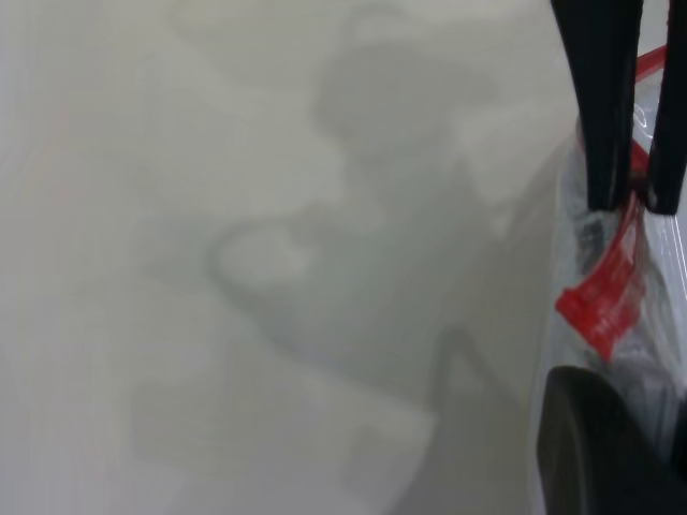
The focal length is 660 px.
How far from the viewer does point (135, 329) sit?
0.278 m

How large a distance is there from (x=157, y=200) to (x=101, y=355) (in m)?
0.081

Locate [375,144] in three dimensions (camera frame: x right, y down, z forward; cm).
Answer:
(1.2, -6.1, 33.2)

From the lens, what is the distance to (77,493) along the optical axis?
0.242 metres

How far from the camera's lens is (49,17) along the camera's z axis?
37.0 cm

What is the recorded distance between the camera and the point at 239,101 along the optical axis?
1.138 feet

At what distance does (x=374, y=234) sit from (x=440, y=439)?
9.8 cm

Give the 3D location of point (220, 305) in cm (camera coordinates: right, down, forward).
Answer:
(-5.6, 1.7, 28.5)

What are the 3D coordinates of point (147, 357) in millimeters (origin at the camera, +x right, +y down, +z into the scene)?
(-83, 38, 272)

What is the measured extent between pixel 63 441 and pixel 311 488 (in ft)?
0.314

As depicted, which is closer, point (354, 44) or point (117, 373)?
point (117, 373)

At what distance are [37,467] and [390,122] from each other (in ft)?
0.727

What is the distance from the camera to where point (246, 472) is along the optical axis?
24.8cm

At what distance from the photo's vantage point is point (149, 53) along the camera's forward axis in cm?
36.3

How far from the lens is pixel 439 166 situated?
0.321m

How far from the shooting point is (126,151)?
327mm

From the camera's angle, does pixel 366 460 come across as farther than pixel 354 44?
No

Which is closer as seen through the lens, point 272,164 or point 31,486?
point 31,486

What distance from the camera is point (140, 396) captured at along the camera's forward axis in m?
0.263

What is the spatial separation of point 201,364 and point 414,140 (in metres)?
0.153

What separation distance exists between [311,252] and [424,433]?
96 mm
